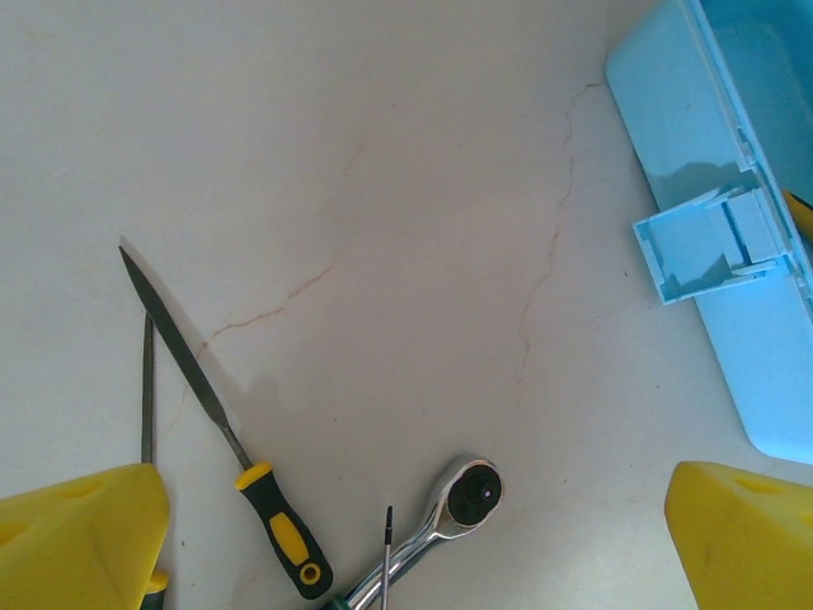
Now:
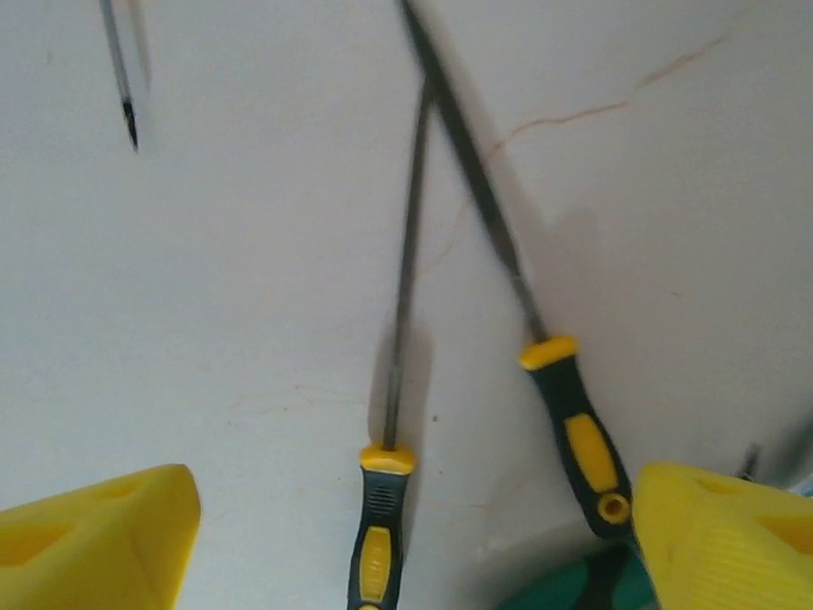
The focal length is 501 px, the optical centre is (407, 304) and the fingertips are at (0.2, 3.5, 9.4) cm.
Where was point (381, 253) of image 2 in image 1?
[127, 430]
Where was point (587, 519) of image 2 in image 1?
[297, 586]
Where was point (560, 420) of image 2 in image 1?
[267, 520]
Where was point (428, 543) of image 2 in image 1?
out of view
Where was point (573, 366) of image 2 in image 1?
[273, 481]
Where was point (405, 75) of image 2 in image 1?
[133, 309]
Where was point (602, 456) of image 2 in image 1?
[297, 539]
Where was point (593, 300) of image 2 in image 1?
[281, 433]
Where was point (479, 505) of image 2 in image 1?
[227, 602]
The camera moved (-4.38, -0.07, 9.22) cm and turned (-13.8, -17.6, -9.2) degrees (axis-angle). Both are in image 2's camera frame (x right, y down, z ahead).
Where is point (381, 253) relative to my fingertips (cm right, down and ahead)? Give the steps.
In image 1: (127, 430)
Lens distortion: small
Corrected for the turn = (127, 430) rotated by (13.8, 17.6, 9.2) degrees = (303, 271)
Parallax in x = 303 - 381 = -78 px
Pixels from centre = 303 - 407 = -104 px
Depth = (focal length * move right - pixels from centre * move ahead) / parallax = (501 * (-4.38) - (-104) * 9.22) / (-78) = (-2194.38 - (-958.88)) / (-78) = -1235.5 / (-78) = 15.8 cm
Right of the camera = (x - centre x) * depth / focal length = (381 - 407) * 15.8 / 501 = -0.8 cm
Down from the camera = (y - centre y) * depth / focal length = (253 - 304) * 15.8 / 501 = -1.6 cm
From the fingertips = (right, down, depth) - fingertips = (-0.8, -1.6, 15.8) - (0.2, 3.5, 9.4) = (-1.0, -5.1, 6.4) cm
Between the fingers? no
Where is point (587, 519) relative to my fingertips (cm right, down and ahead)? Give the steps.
In image 1: (297, 586)
Lens distortion: small
Corrected for the turn = (297, 586) rotated by (13.8, 17.6, 9.2) degrees = (426, 432)
Parallax in x = 426 - 587 = -161 px
Pixels from centre = 426 - 407 = 19 px
Depth = (focal length * move right - pixels from centre * move ahead) / parallax = (501 * (-4.38) - 19 * 9.22) / (-161) = (-2194.38 - 175.18) / (-161) = -2369.56 / (-161) = 14.7 cm
Right of the camera = (x - centre x) * depth / focal length = (587 - 407) * 14.7 / 501 = 5.3 cm
Down from the camera = (y - centre y) * depth / focal length = (519 - 304) * 14.7 / 501 = 6.3 cm
From the fingertips = (right, down, depth) - fingertips = (5.3, 6.3, 14.7) - (0.2, 3.5, 9.4) = (5.1, 2.8, 5.3) cm
Between the fingers? no
